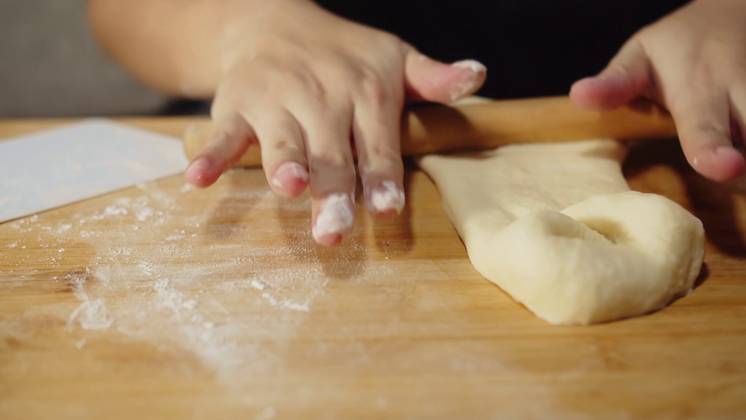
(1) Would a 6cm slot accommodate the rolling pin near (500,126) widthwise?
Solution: Yes
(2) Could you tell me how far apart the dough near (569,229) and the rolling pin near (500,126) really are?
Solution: 10.9cm
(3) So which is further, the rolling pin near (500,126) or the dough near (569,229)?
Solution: The rolling pin
